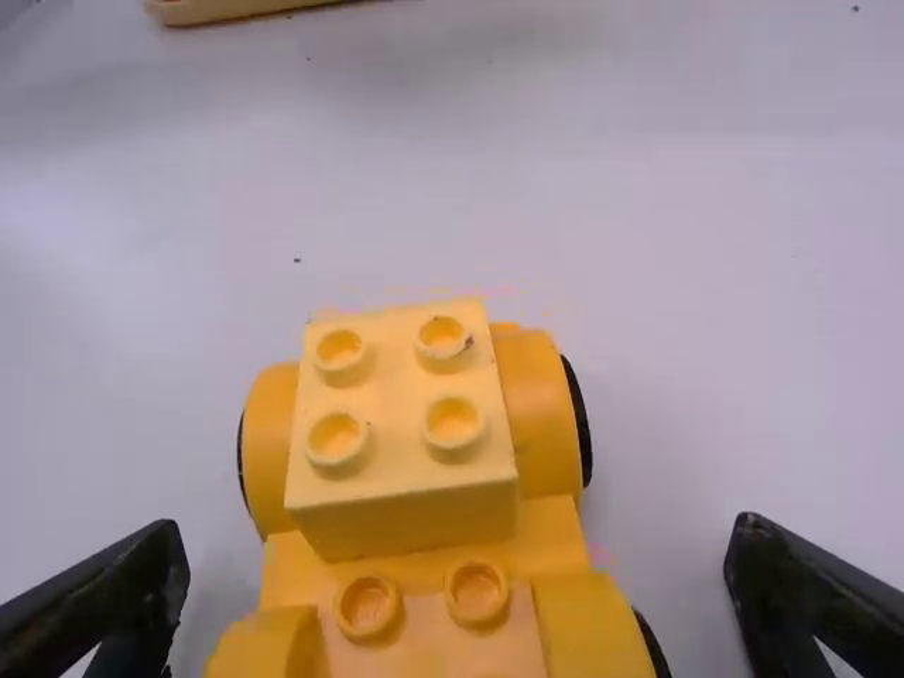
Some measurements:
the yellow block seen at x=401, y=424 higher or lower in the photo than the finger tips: higher
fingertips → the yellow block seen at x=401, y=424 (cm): 3
